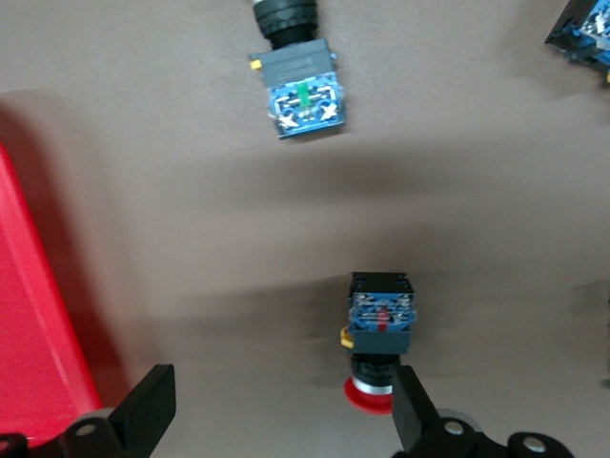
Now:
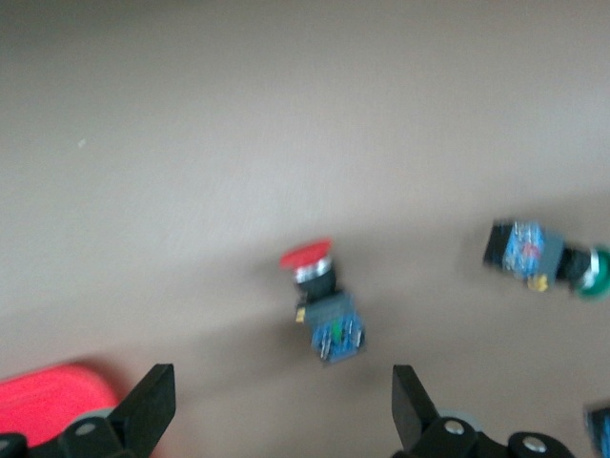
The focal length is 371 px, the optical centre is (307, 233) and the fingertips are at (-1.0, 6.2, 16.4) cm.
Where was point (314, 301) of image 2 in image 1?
[278, 47]
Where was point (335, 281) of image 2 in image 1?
[314, 22]
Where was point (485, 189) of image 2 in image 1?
out of view
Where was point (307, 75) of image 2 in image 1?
out of view
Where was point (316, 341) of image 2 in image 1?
[274, 103]
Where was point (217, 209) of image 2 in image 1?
out of view
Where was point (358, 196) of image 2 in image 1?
out of view
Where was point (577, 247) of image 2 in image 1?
out of view
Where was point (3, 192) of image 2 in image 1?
out of view
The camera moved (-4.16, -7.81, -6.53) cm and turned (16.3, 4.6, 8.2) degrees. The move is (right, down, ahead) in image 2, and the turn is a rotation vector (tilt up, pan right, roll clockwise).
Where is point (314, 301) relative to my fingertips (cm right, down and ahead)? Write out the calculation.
Match in image 1: (278, 47)
Lens distortion: small
With the camera's turn undone = (278, 47) rotated by (-16.3, -4.6, -8.2) degrees = (235, 171)
Disparity in y = 171 - 301 = -130 px
Pixels from centre = 171 - 233 = -62 px
Depth = (focal length · move down - pixels from centre · move ahead) / disparity = (371 · (-7.81) - (-62) · (-6.53)) / (-130) = (-2897.51 - 404.86) / (-130) = -3302.37 / (-130) = 25.4 cm
Right of the camera = (x - centre x) · depth / focal length = (314 - 307) · 25.4 / 371 = 0.5 cm
Down from the camera = (y - centre y) · depth / focal length = (301 - 233) · 25.4 / 371 = 4.7 cm
Offset = (right, down, depth) - fingertips = (0.5, 4.7, 25.4) - (-1.0, 6.2, 16.4) = (1.5, -1.5, 9.0) cm
Would the fingertips close on that exact spot? no
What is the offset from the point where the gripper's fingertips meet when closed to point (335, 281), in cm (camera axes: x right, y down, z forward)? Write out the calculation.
Match in image 1: (314, 22)
Lens distortion: small
With the camera's turn undone = (314, 22) rotated by (-16.3, -4.6, -8.2) degrees = (265, 147)
Disparity in y = 147 - 281 = -134 px
Pixels from centre = 147 - 233 = -86 px
Depth = (focal length · move down - pixels from centre · move ahead) / disparity = (371 · (-7.81) - (-86) · (-6.53)) / (-134) = (-2897.51 - 561.58) / (-134) = -3459.09 / (-134) = 25.8 cm
Right of the camera = (x - centre x) · depth / focal length = (335 - 307) · 25.8 / 371 = 1.9 cm
Down from the camera = (y - centre y) · depth / focal length = (281 - 233) · 25.8 / 371 = 3.3 cm
Offset = (right, down, depth) - fingertips = (1.9, 3.3, 25.8) - (-1.0, 6.2, 16.4) = (2.9, -2.9, 9.4) cm
Would the fingertips close on that exact spot? no
